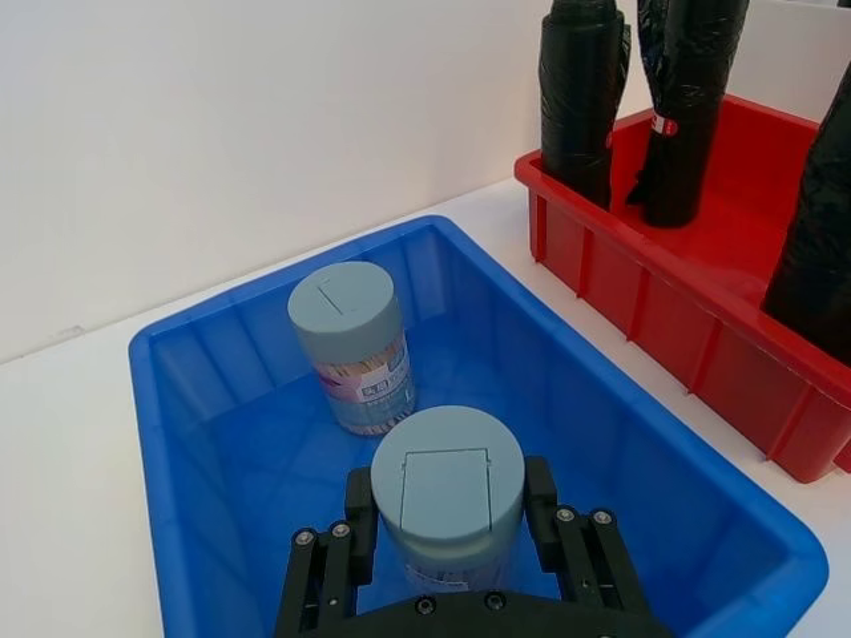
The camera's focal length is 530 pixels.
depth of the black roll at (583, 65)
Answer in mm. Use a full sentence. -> The black roll at (583, 65) appears at a camera distance of 270 millimeters.
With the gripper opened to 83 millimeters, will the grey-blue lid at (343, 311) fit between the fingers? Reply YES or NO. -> YES
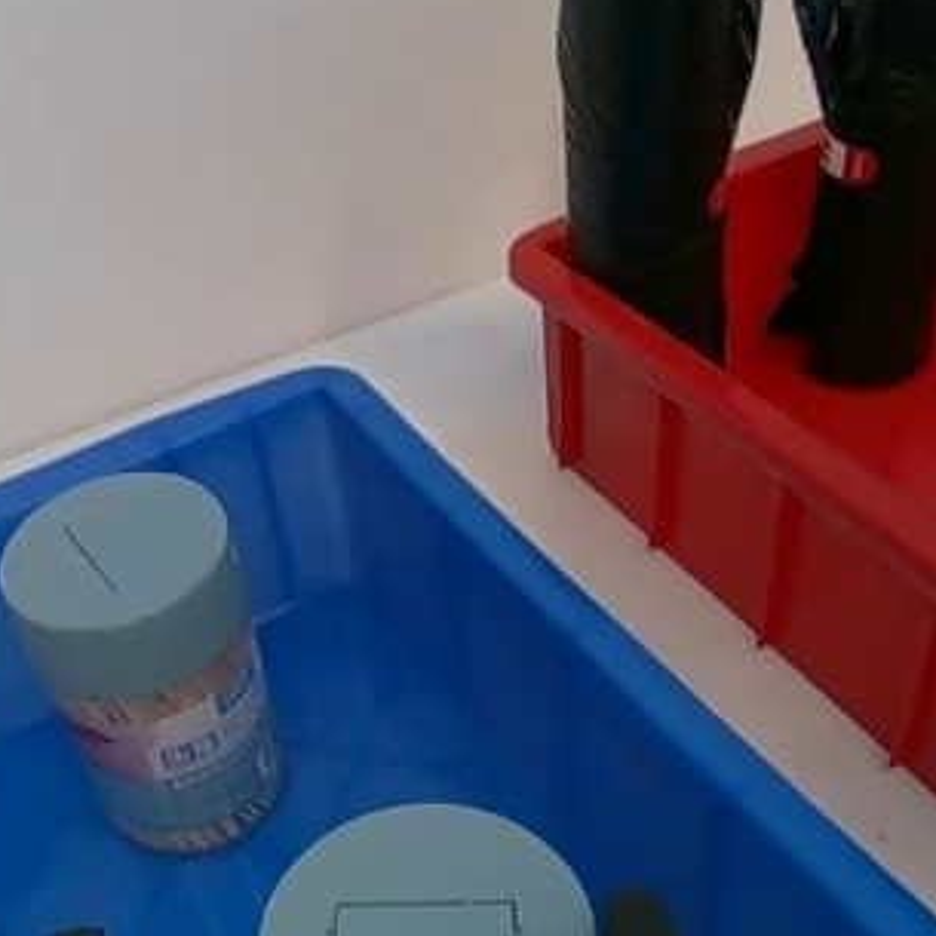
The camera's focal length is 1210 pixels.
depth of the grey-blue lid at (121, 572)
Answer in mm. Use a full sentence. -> The grey-blue lid at (121, 572) appears at a camera distance of 244 millimeters.
